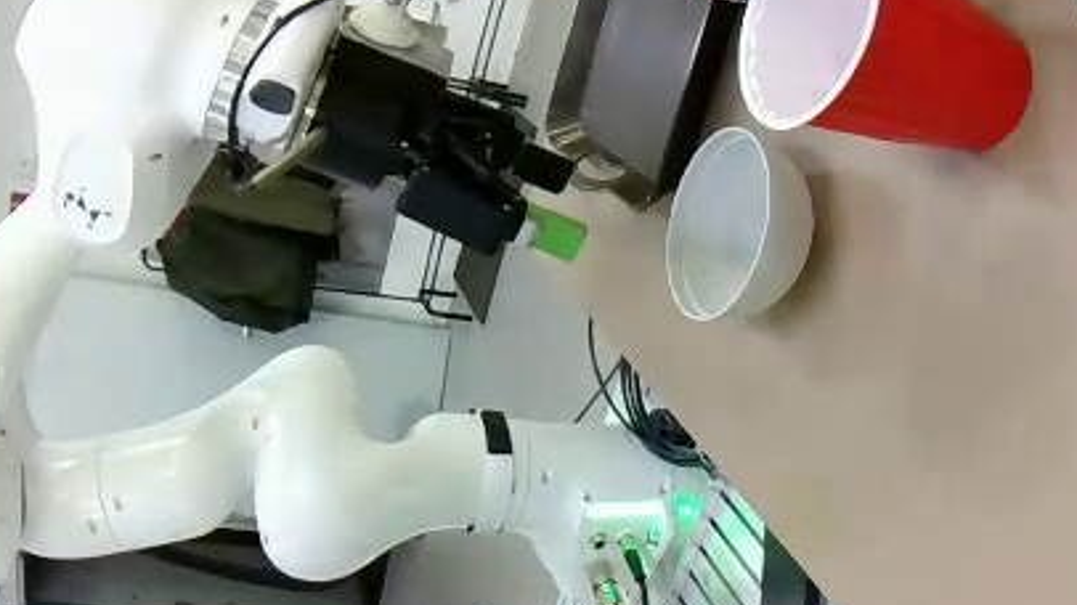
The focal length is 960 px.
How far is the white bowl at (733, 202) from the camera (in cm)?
55.9
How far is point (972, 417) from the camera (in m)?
0.41
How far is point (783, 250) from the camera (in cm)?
51.9
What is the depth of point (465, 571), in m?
3.54
